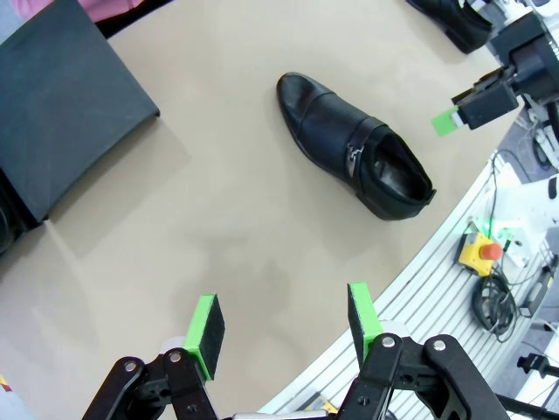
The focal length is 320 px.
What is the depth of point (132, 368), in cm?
9.1
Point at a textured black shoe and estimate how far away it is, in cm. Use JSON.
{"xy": [350, 143], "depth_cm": 39.6}
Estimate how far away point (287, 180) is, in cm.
44.6
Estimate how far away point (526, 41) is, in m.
0.206
